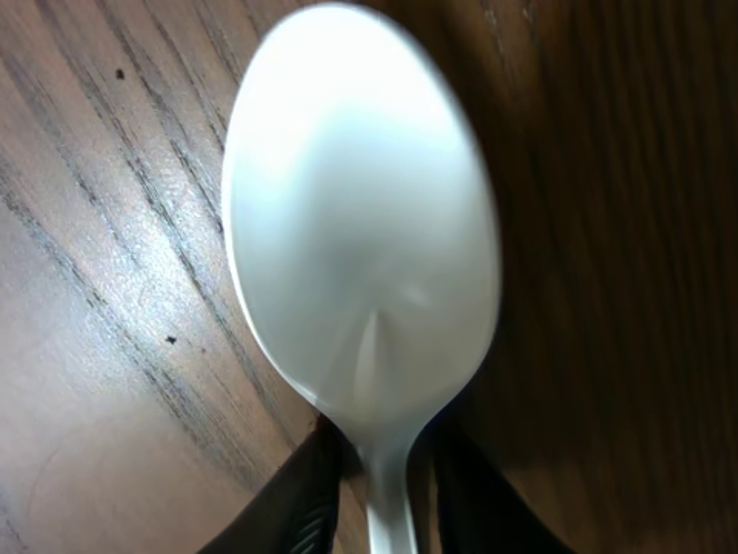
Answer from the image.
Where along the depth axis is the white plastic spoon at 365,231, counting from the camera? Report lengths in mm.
The camera is 74 mm from the white plastic spoon at 365,231.
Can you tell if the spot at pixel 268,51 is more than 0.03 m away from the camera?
Yep
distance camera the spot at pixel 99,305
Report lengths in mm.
Estimated at 83 mm.
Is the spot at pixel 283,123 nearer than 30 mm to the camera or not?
Nope
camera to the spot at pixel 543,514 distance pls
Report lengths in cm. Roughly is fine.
10 cm, roughly.
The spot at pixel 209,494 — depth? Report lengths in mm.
That's 100 mm.
